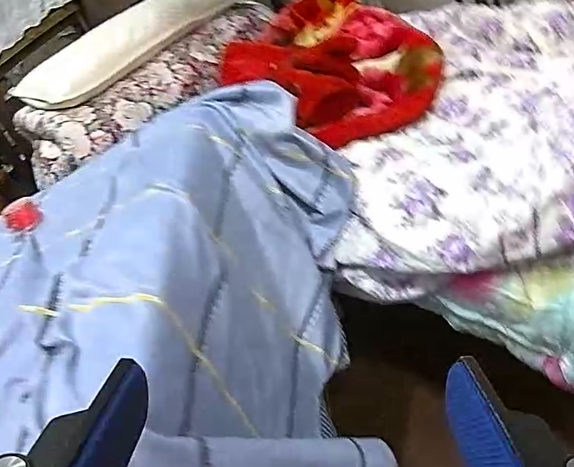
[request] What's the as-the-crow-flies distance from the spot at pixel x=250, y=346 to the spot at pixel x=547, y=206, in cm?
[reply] 29.8 centimetres
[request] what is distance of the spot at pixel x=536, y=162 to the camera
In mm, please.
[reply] 458 millimetres
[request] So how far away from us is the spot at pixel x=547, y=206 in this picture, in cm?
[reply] 41.5 centimetres
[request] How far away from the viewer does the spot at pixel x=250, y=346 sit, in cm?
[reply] 46.3 centimetres
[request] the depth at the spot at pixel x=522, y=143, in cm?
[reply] 50.8 centimetres
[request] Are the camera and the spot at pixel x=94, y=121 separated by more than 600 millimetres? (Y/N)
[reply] Y
